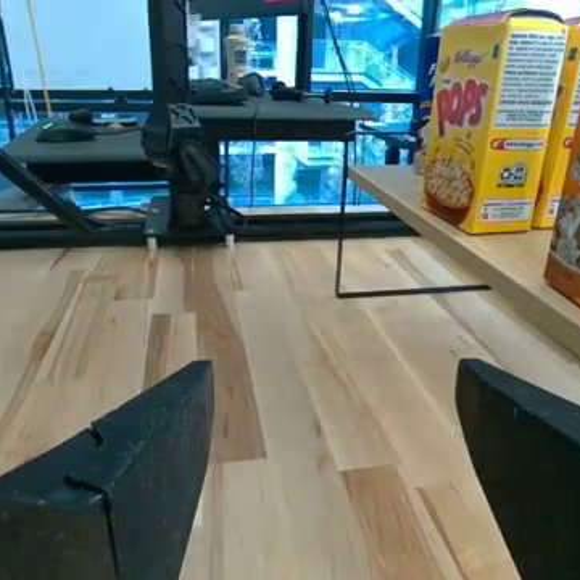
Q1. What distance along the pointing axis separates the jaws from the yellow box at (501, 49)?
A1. around 21 cm

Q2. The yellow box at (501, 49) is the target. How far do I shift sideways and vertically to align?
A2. right 10 cm and up 8 cm

